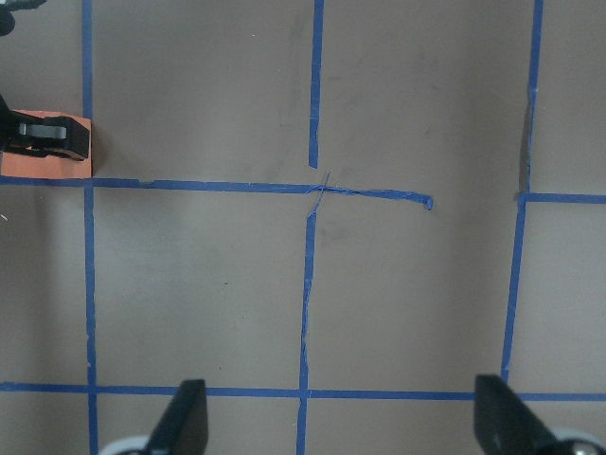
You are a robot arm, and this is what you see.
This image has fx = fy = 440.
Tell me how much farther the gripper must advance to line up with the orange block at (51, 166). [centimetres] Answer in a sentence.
Ignoring sideways offset, the orange block at (51, 166) is ahead of the fingertips along the tool axis by 29.7 centimetres.

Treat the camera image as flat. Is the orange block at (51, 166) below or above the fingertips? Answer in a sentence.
In the camera image, the orange block at (51, 166) is above the fingertips.

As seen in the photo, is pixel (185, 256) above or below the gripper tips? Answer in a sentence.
Pixel (185, 256) appears above the gripper tips in the photo.

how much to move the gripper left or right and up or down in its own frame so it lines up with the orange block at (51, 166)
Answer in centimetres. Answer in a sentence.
To center the orange block at (51, 166) on the tool axis, the gripper moves 27.4 centimetres left and 9.1 centimetres up.

